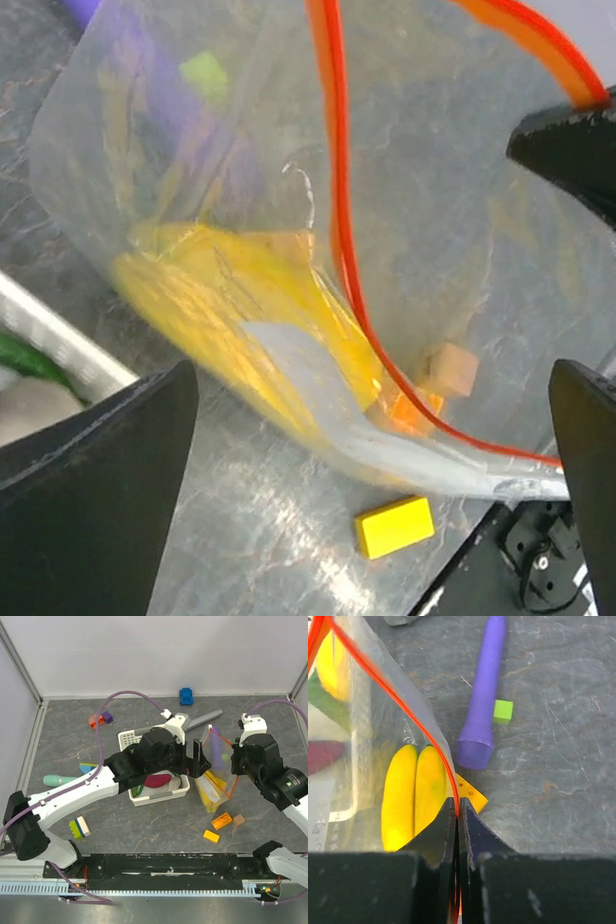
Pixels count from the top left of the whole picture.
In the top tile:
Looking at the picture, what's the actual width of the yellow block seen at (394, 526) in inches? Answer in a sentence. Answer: A gripper closing on the yellow block seen at (394, 526) needs an opening of about 1.2 inches.
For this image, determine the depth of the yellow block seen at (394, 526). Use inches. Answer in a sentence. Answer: Relative to the camera, the yellow block seen at (394, 526) sits at a depth of 15.7 inches.
